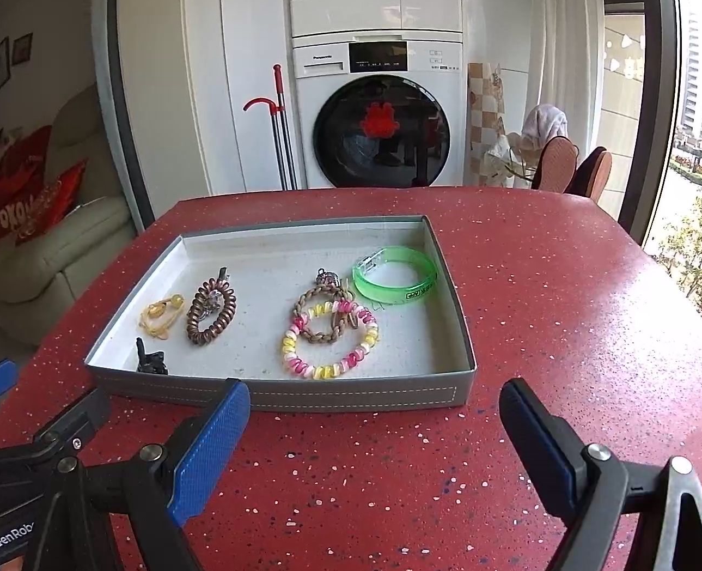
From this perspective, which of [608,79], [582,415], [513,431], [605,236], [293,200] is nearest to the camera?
[513,431]

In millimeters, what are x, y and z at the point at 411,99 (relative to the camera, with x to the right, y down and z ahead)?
(200, -645, 1023)

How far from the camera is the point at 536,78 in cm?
88.2

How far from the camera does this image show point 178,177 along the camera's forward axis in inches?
37.55

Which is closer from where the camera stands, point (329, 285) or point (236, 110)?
point (329, 285)

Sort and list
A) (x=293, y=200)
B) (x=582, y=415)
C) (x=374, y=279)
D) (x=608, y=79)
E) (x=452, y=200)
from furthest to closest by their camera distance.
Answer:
(x=608, y=79)
(x=293, y=200)
(x=452, y=200)
(x=374, y=279)
(x=582, y=415)

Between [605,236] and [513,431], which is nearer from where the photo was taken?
[513,431]

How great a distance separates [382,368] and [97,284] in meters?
0.408

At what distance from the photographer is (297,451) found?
183mm

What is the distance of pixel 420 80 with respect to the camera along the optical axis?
0.978 meters

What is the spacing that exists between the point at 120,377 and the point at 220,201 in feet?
1.347

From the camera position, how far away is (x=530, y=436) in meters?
0.079

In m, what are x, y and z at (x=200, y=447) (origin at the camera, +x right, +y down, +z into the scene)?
(-0.041, 0.042, 0.075)

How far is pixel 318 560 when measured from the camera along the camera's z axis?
12.7 centimetres

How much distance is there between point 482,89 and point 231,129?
0.957 metres

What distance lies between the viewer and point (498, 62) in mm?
1007

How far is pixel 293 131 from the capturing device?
1129mm

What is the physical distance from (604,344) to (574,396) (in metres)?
0.070

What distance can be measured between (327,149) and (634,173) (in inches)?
41.34

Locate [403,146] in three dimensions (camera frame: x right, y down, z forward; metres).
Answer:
(0.185, -0.503, 1.127)

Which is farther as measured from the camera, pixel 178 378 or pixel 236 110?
pixel 236 110

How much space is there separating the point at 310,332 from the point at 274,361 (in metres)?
0.035

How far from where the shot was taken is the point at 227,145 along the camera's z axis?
1099 mm
